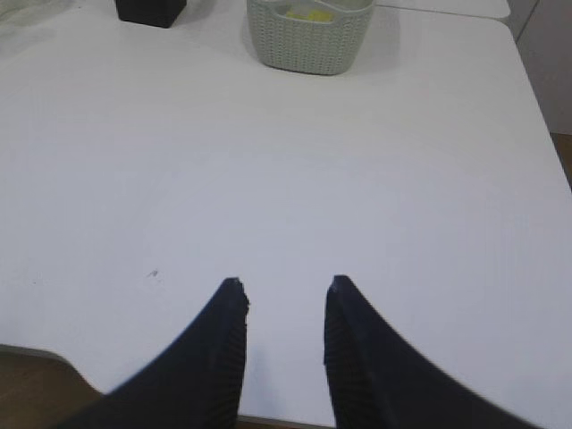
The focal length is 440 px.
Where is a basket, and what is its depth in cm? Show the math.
Pixel: (308, 37)
Edges: (251, 37), (364, 37)
Apparent size = 364 - 251 = 113 px
Real size ≈ 13.6 cm
Distance = focal length × real size / apparent size = 440 × 13.6 / 113 = 53.0 cm
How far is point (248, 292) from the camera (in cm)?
35.8
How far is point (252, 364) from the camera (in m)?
0.32
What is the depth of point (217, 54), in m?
0.57
